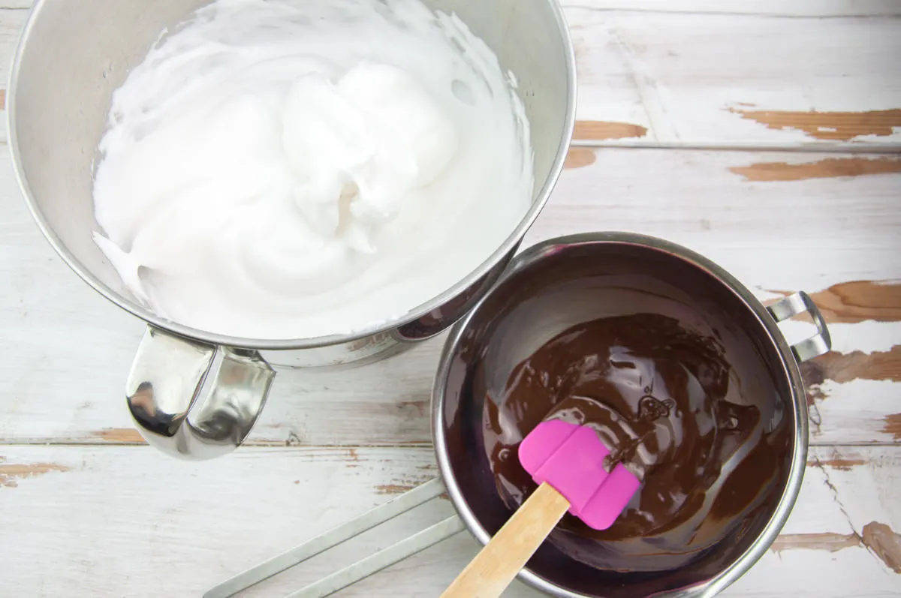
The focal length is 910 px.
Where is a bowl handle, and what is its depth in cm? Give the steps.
Pixel: (195, 395)
Edges: (127, 383), (262, 405)
Span in pixels = sqrt((262 - 127)^2 + (405 - 383)^2) = 137 px
Physical span ≈ 4.9 cm
Depth = focal length * physical span / span in pixels = 910 * 4.9 / 137 = 32.5 cm
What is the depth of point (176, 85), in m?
0.375
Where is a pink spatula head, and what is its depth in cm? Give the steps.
Pixel: (577, 471)
Edges: (531, 431), (622, 509)
Span in pixels = sqrt((622 - 531)^2 + (509 - 431)^2) = 120 px
Physical span ≈ 5.0 cm
Depth = focal length * physical span / span in pixels = 910 * 5.0 / 120 = 37.9 cm
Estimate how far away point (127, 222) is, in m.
0.351
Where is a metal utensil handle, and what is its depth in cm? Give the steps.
Pixel: (815, 314)
Edges: (787, 296), (821, 354)
Span in pixels = sqrt((821 - 787)^2 + (354 - 296)^2) = 67 px
Physical span ≈ 2.8 cm
Depth = focal length * physical span / span in pixels = 910 * 2.8 / 67 = 38.0 cm
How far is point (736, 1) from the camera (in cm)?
46.3
